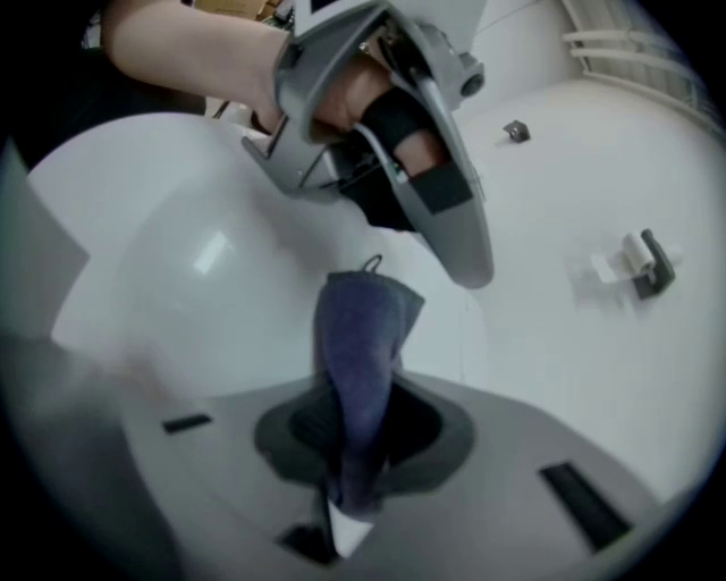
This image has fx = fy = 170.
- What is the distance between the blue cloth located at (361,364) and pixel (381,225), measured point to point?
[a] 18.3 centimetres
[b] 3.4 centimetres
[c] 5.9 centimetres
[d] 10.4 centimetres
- d
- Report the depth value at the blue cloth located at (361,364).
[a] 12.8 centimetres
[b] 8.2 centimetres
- b
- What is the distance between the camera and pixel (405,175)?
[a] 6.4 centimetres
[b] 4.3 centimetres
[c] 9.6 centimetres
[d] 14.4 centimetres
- a
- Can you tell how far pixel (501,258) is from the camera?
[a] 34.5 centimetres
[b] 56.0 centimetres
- b
